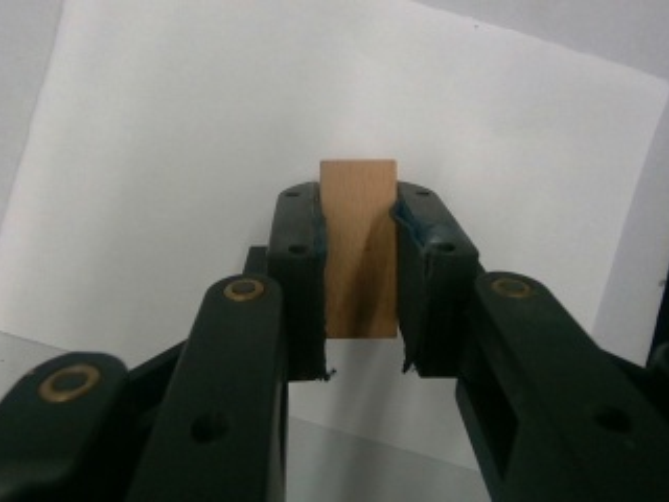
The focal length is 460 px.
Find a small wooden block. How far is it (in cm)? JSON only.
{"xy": [358, 183], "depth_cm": 9.6}
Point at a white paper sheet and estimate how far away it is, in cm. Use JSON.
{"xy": [205, 95], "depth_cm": 11.3}
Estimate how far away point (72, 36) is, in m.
0.113
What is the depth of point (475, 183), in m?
0.113
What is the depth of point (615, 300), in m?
0.113
